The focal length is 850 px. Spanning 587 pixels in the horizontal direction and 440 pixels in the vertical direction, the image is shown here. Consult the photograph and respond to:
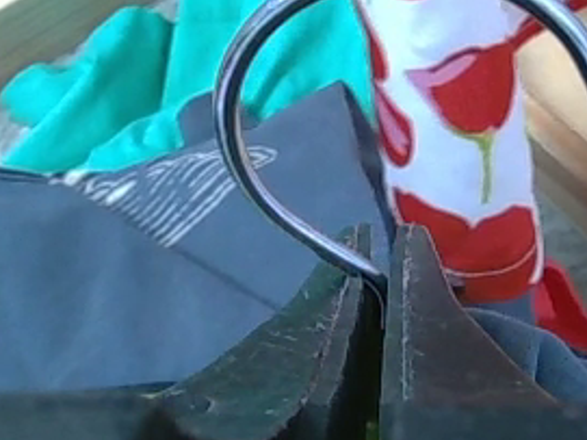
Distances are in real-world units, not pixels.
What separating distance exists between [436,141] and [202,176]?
0.119 m

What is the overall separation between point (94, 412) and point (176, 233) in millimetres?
265

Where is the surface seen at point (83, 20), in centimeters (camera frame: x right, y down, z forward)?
(-11.9, -11.5, 50.1)

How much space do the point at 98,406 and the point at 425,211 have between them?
0.624 ft

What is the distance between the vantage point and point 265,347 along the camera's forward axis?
95mm

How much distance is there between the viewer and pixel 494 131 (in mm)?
205

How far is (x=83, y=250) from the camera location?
0.977ft

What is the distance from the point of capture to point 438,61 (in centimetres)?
18.8

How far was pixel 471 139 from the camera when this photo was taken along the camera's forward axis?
0.204m

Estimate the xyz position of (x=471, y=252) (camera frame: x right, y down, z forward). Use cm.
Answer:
(4.7, 0.9, 22.3)

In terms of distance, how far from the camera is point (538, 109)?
37.7cm

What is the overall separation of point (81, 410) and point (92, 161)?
359 mm

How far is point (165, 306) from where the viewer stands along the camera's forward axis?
28.7cm

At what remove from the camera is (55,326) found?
28.1 cm

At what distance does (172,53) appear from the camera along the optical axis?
473mm

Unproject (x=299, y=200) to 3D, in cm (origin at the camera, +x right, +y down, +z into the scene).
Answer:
(0.3, -0.7, 27.3)
